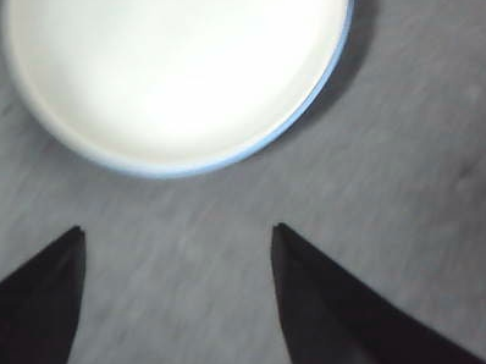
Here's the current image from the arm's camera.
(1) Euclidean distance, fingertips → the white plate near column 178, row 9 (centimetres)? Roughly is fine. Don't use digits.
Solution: Twenty-four centimetres
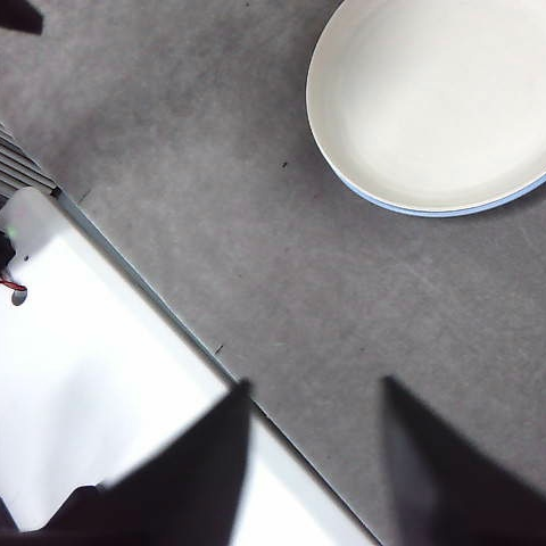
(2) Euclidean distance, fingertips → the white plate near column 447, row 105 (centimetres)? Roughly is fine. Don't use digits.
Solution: Thirty-one centimetres
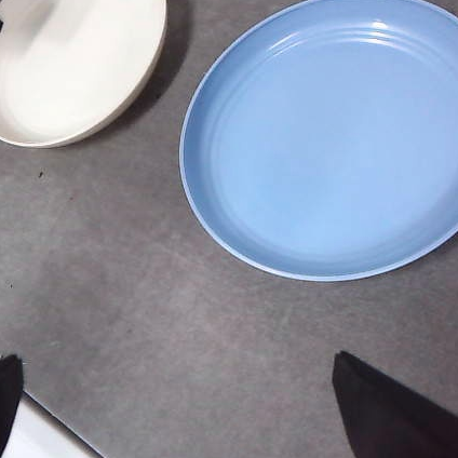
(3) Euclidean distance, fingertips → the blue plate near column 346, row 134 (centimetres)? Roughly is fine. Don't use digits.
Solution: Twenty-six centimetres
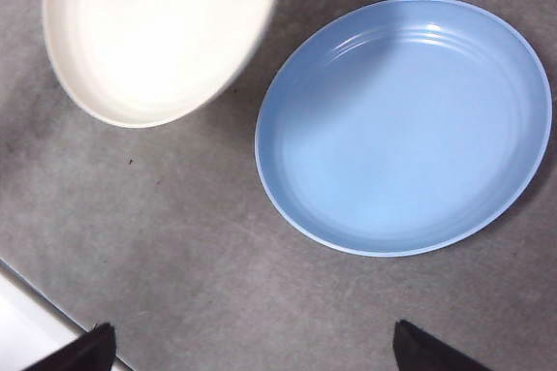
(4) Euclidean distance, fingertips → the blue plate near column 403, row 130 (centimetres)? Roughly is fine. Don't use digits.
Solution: Twenty-six centimetres
